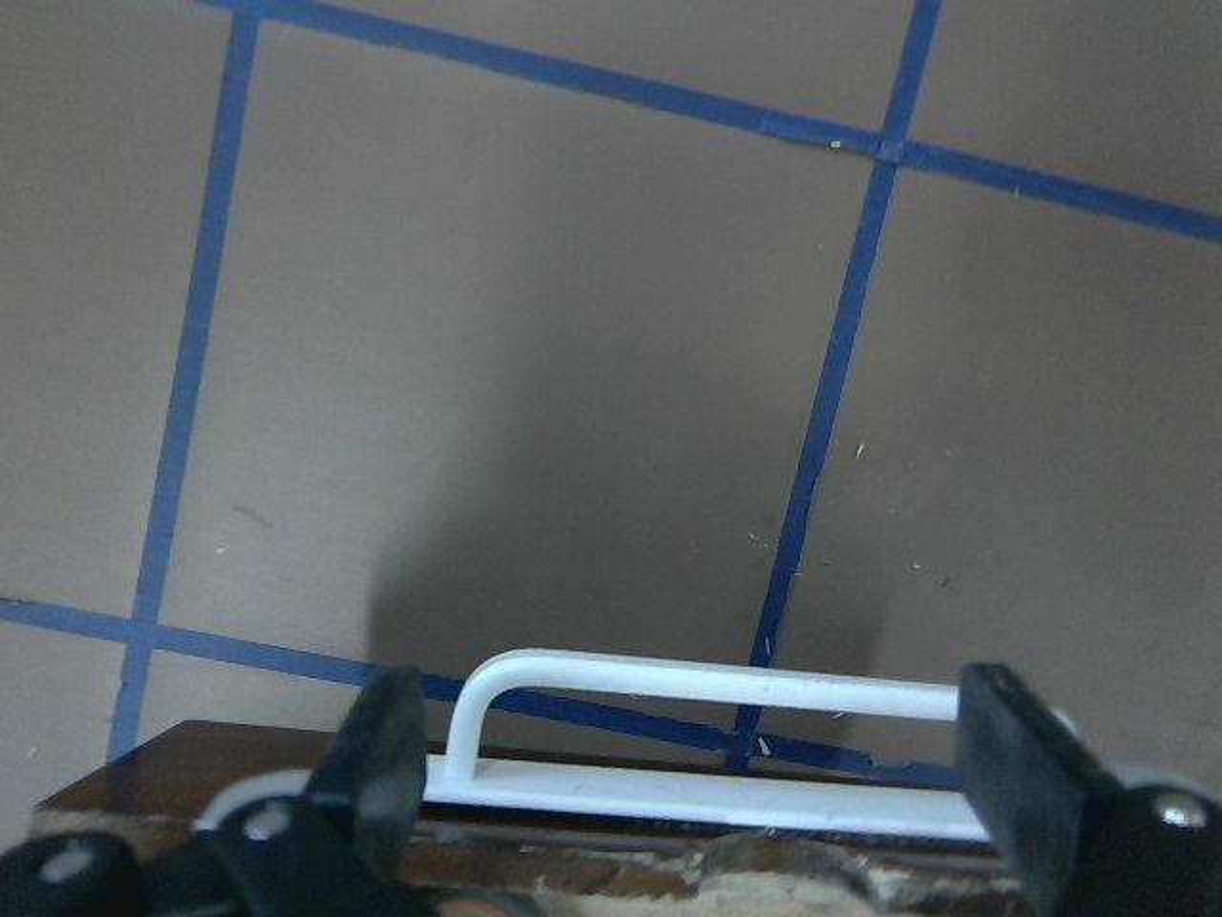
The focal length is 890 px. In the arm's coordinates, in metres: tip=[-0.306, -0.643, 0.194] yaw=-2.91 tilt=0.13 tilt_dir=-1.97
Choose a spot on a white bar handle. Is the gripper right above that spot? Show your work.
White bar handle: at (707, 681)
Going straight down, the gripper lands at: (630, 505)
Offset right in the image ≈ 0.012 m
Offset up in the image ≈ -0.024 m
Image right, in the arm's axes = (cos(yaw), sin(yaw)) = (cos(-2.91), sin(-2.91)) = (-0.973, -0.230)
Image up, in the arm's axes = (-sin(yaw), cos(yaw)) = (0.230, -0.973)
Move = offset right · image right + offset up · image up = 0.012 · (-0.973, -0.230) + (-0.024) · (0.230, -0.973) = (-0.017, 0.021) m
Goal = tip + move = (-0.306, -0.643) + (-0.017, 0.021) = (-0.323, -0.622) m
Length of the move = √((-0.017)² + 0.021²) = 0.027 m
Lined up (within 0.02 m)? 0.027 ≥ 0.02, so no
